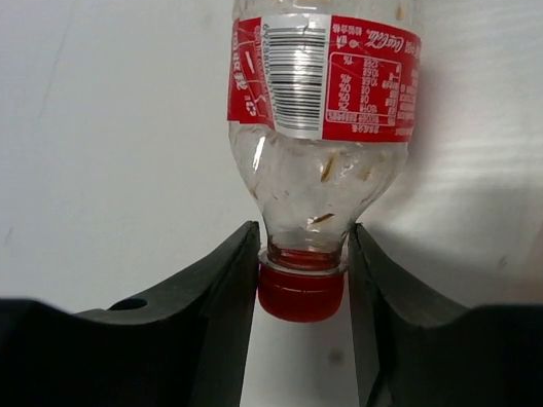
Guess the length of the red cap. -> 2.7 cm
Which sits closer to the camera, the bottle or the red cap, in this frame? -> The bottle
